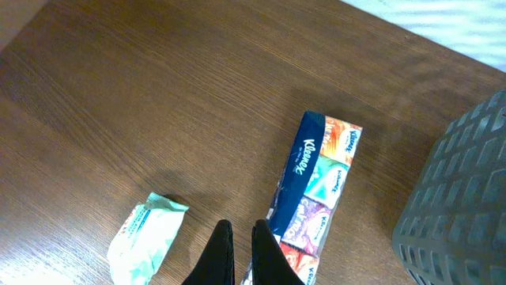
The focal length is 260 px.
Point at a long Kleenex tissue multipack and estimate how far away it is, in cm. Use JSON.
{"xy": [324, 147], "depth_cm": 30.4}
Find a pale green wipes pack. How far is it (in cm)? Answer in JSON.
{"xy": [139, 246], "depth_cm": 29.8}
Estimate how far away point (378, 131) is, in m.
0.365
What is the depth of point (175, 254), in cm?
33.4
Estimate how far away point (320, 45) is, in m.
0.406
